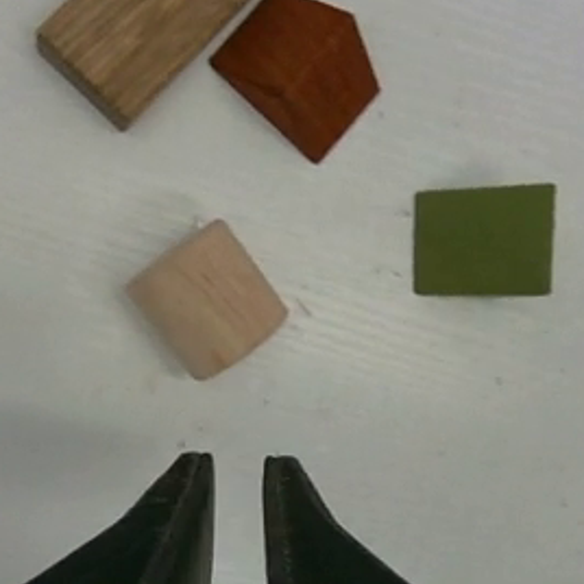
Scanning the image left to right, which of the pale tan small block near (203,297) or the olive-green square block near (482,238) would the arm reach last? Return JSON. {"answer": "the olive-green square block"}
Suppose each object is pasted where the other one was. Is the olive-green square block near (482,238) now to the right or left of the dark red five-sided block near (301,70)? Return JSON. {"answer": "left"}
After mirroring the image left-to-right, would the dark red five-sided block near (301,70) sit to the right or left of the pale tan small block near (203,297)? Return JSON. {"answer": "left"}
